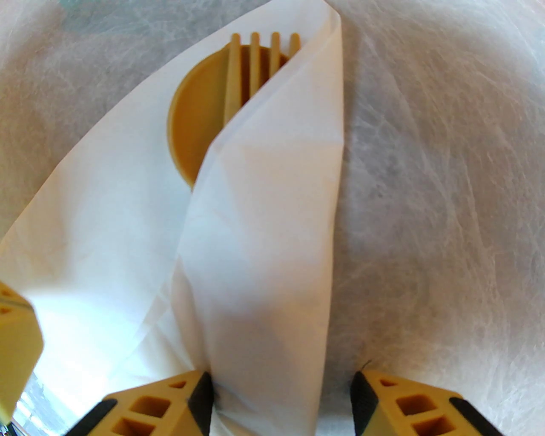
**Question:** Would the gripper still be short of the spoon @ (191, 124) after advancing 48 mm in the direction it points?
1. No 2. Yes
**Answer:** 1.

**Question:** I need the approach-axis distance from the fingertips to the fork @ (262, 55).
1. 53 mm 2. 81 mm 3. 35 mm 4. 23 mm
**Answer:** 3.

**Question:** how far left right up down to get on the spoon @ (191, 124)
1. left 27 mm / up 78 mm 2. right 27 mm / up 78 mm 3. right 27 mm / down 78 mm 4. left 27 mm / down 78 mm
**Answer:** 1.

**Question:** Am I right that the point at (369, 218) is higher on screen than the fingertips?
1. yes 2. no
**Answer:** 1.

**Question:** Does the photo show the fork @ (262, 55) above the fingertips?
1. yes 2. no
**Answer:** 1.

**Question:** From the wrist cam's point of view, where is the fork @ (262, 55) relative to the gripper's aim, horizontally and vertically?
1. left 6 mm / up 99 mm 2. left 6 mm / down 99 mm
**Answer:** 1.

